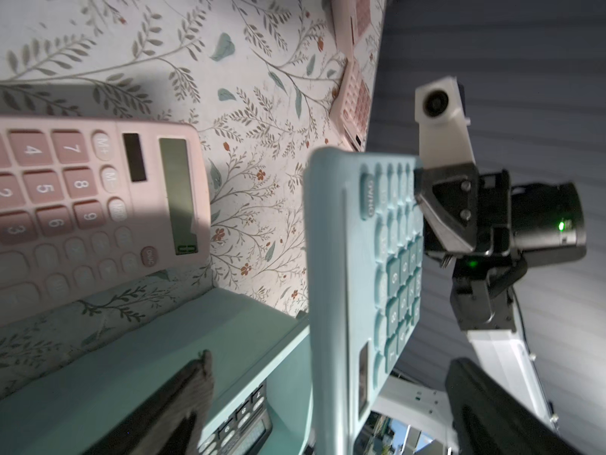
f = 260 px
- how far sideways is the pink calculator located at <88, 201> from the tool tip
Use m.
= left by 0.163
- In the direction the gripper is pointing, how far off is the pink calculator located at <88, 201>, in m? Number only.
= 0.101
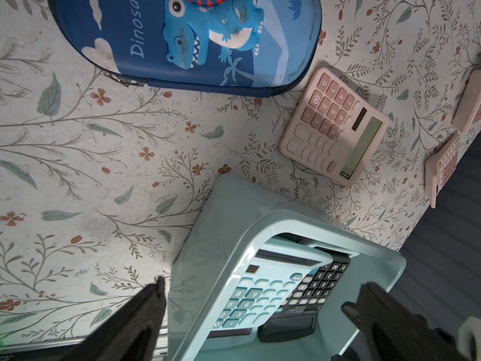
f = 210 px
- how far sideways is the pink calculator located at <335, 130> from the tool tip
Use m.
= right by 0.113
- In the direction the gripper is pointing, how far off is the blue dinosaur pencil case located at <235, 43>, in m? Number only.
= 0.156
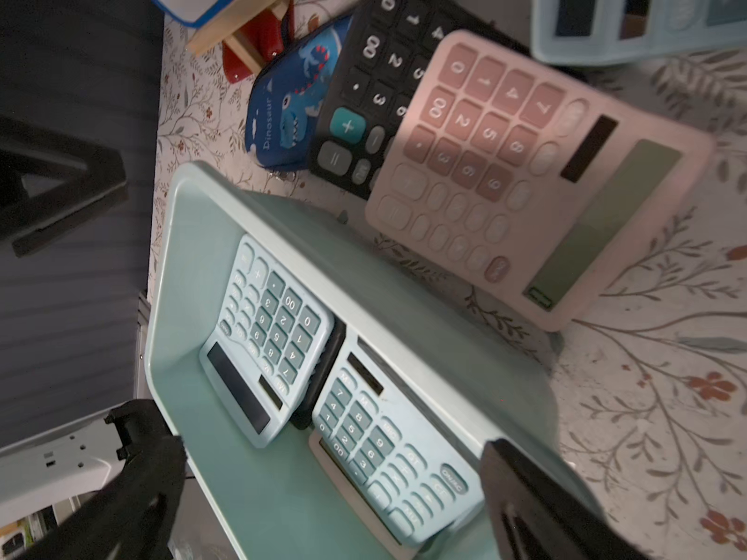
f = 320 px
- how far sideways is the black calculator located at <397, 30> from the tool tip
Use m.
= right by 0.035
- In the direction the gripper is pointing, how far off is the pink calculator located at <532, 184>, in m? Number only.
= 0.133
